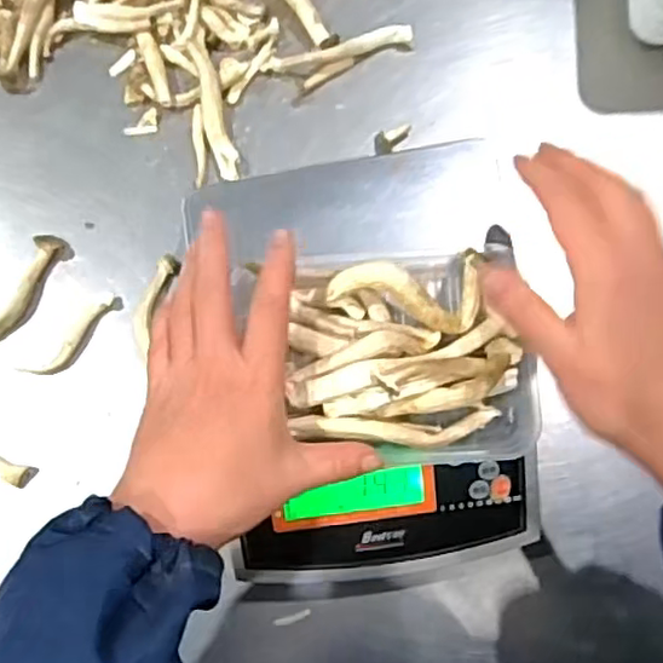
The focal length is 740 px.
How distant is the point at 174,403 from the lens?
0.344 metres

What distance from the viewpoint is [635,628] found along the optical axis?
0.456 m

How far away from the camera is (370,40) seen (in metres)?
0.564

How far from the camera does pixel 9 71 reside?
550mm

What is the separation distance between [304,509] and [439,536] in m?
0.083

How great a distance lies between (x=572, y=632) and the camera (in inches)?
18.37

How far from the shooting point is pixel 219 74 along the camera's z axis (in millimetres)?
557

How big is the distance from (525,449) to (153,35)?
0.385 meters

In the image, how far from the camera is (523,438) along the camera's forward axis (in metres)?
0.435

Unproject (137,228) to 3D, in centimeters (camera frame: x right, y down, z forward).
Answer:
(-13.6, -6.6, 53.3)

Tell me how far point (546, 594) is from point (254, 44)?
42.8cm

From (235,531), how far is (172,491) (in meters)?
0.034

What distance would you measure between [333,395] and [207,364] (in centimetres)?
7.0

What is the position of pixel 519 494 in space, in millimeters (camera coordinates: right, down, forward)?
(110, 99, 436)

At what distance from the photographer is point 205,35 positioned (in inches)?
22.25

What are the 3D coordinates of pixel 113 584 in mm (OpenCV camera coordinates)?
(-87, 101, 275)

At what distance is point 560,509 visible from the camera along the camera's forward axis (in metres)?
0.483
